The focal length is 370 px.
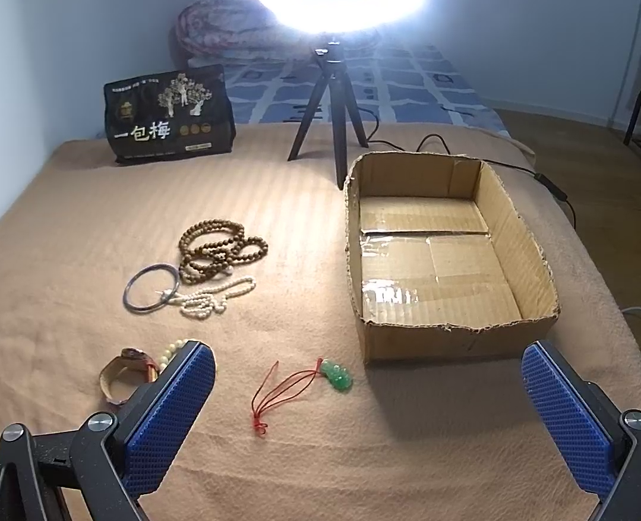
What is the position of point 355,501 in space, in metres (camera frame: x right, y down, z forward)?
(0.019, 0.170, 0.216)

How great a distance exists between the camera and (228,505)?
21.6 cm

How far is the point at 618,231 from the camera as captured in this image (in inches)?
34.92

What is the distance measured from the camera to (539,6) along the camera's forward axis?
117.7cm

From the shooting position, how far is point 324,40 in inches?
16.90

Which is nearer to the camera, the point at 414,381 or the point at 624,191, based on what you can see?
the point at 414,381

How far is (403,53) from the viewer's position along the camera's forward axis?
3.952ft

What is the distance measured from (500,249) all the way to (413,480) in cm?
26.0

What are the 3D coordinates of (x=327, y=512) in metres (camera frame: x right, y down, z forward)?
(-0.001, 0.176, 0.212)

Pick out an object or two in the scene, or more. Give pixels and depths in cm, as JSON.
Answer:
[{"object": "empty cardboard box", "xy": [537, 269], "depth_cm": 29.1}, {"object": "wooden beads", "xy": [222, 251], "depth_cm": 40.1}]

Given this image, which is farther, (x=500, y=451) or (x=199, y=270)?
(x=199, y=270)

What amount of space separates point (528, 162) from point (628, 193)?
0.958 meters

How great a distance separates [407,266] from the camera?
14.60 inches

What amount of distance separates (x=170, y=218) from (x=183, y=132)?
18.7 centimetres

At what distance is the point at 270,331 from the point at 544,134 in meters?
1.634

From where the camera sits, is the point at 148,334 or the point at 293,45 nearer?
the point at 148,334

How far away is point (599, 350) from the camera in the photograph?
0.277 meters

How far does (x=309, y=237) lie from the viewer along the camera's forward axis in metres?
0.422
